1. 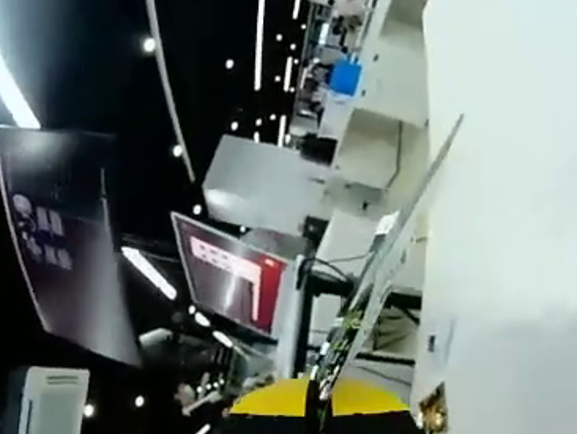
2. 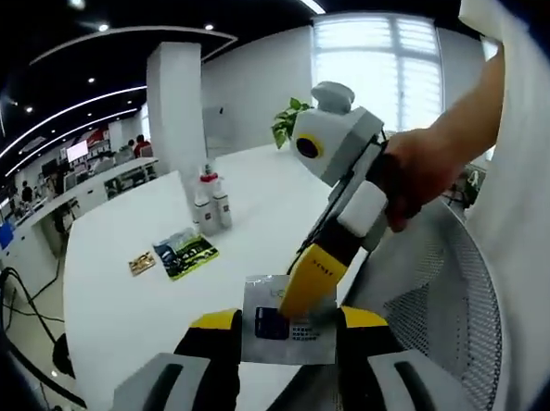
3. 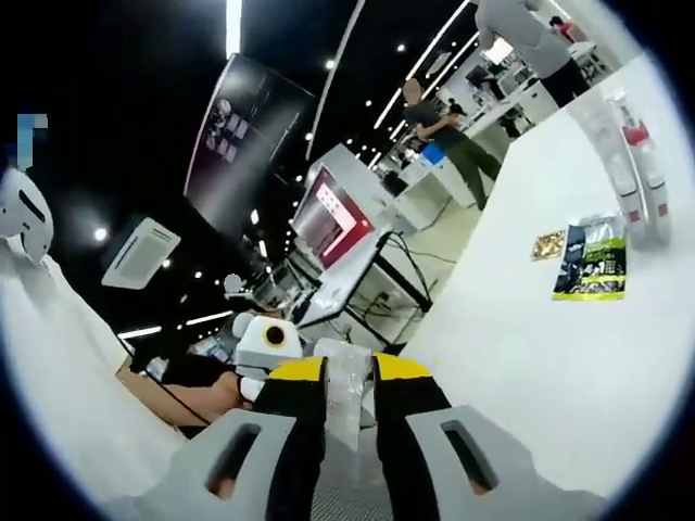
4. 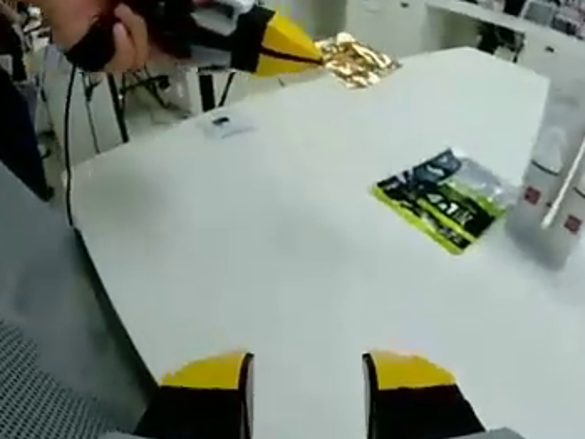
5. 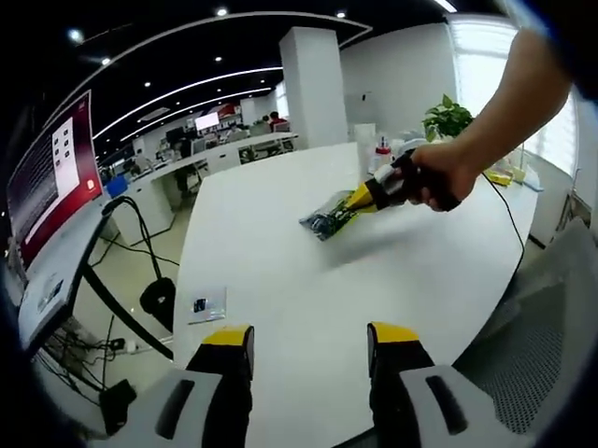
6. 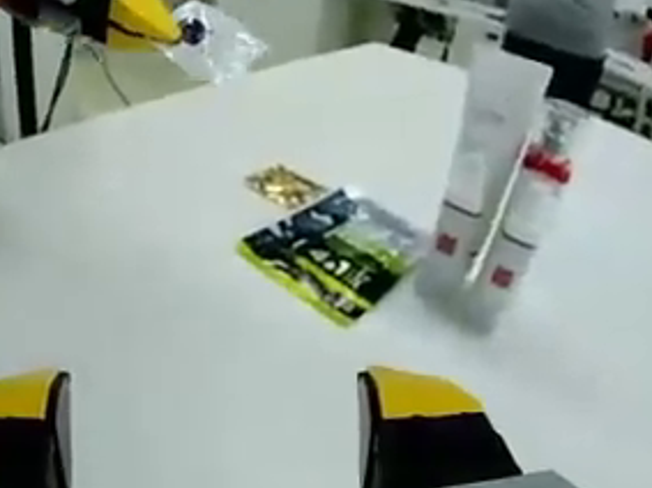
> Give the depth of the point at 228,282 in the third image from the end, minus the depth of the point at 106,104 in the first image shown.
-2.26 metres
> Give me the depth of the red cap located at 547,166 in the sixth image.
0.31 metres
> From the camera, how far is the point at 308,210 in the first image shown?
4.75 metres
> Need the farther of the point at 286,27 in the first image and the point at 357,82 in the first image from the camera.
The point at 286,27 in the first image
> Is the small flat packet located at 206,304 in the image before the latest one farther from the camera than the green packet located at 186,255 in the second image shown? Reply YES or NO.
NO
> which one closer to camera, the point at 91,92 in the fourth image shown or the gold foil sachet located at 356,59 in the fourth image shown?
The gold foil sachet located at 356,59 in the fourth image shown
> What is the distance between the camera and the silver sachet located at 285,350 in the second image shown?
0.08 metres
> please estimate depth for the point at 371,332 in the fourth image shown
0.24 metres
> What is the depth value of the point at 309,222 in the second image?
0.47 metres
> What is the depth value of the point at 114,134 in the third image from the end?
1.57 metres
